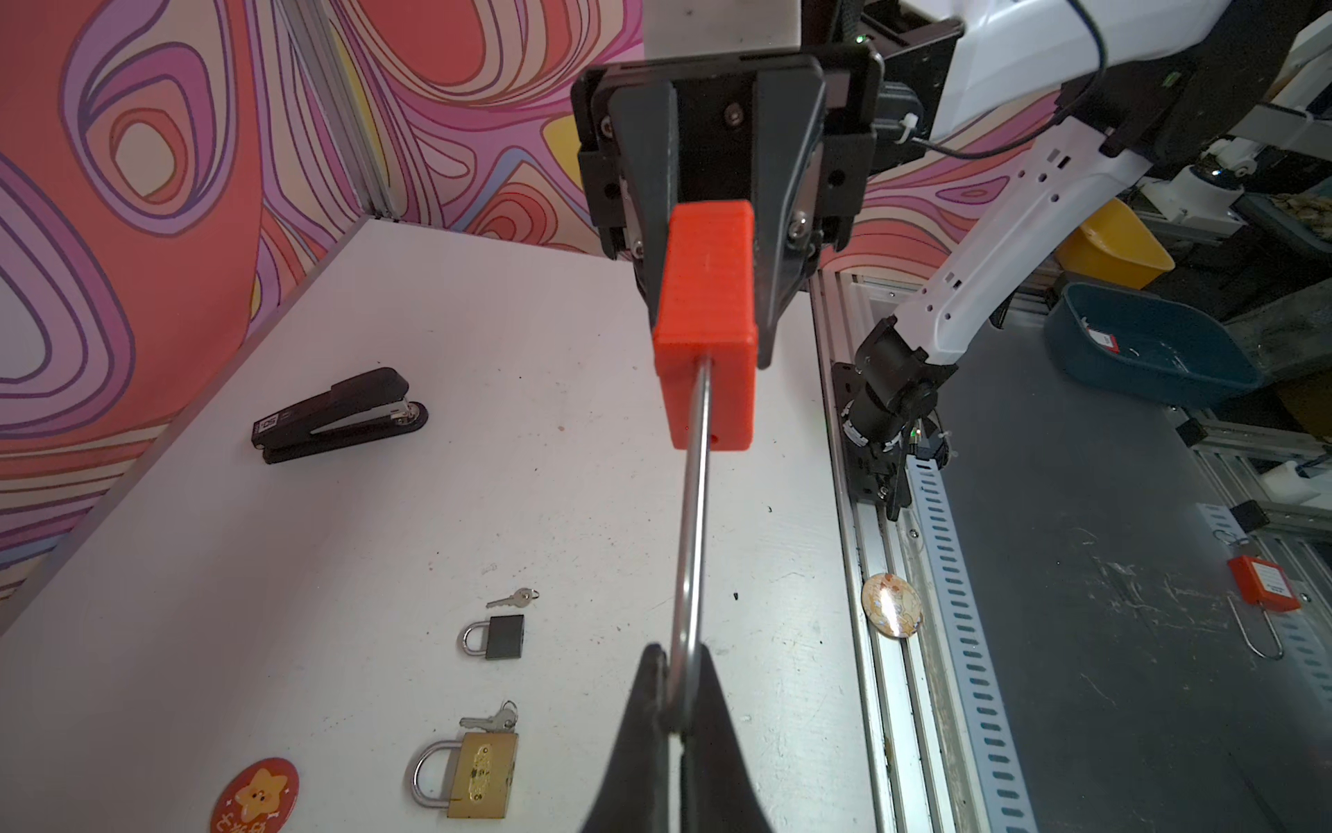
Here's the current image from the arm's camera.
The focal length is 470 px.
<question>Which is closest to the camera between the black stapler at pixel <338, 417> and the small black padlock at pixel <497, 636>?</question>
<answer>Looks like the small black padlock.</answer>
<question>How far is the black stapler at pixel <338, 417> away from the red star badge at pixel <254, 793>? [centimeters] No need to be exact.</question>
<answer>About 29 centimeters.</answer>
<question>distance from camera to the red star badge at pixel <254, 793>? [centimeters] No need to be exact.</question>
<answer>It's about 33 centimeters away.</answer>
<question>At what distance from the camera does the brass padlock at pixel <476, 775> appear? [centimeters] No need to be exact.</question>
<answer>Roughly 34 centimeters.</answer>
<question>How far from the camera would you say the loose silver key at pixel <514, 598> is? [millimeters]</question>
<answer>Depth: 429 millimeters.</answer>
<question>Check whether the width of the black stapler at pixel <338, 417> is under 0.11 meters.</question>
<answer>yep</answer>
